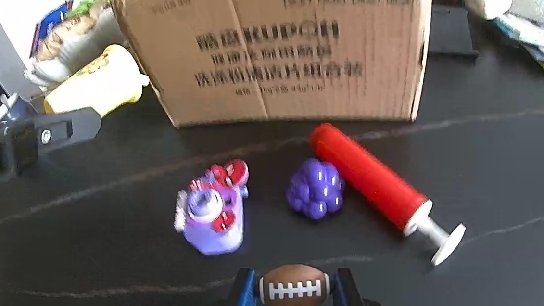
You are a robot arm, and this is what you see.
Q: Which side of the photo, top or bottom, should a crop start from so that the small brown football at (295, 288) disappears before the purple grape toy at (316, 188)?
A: Bottom
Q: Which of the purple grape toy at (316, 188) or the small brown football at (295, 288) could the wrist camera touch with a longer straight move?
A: The purple grape toy
